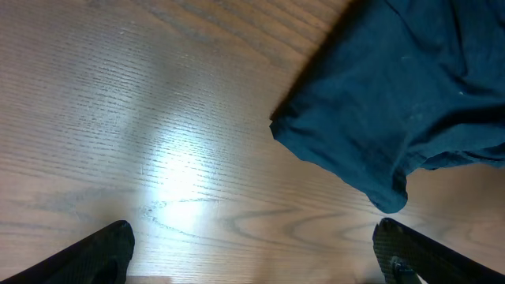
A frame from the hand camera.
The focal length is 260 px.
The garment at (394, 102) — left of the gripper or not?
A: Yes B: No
B
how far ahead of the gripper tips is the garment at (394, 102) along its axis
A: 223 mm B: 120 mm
A
